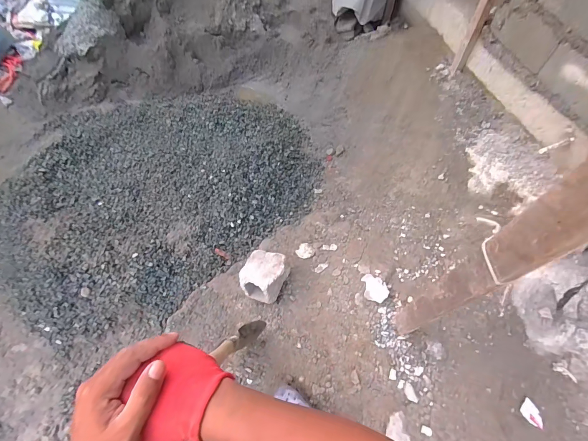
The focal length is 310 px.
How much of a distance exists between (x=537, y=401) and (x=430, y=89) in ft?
5.206

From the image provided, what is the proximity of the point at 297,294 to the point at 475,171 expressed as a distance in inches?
42.29

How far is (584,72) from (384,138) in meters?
0.866

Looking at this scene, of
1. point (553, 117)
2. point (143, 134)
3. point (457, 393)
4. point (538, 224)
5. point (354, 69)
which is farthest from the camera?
point (354, 69)

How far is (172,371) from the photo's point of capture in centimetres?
32.9

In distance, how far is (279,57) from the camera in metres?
2.132

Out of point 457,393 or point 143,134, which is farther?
point 143,134

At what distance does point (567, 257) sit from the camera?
1.283 metres

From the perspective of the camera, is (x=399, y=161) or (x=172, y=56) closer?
(x=399, y=161)

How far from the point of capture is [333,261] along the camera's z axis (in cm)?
142.9

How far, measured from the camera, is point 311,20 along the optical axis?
211.0 centimetres

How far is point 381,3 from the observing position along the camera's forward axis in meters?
1.946

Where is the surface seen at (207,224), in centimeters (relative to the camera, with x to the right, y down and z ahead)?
(-44.6, 2.3, 159.1)

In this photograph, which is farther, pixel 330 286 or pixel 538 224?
pixel 330 286

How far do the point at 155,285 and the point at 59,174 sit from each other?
868 millimetres

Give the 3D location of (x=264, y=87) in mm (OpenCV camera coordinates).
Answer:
(-202, -922, 2150)

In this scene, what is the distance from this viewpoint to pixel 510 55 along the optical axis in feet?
4.859

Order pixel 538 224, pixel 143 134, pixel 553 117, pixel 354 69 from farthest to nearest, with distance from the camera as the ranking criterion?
pixel 354 69 → pixel 143 134 → pixel 553 117 → pixel 538 224

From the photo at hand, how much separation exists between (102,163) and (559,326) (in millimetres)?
2345

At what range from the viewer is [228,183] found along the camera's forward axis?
5.502ft

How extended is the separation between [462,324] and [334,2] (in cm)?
199.8

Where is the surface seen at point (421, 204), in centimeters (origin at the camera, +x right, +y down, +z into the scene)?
(65.5, -8.2, 158.0)

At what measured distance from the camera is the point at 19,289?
1.471m
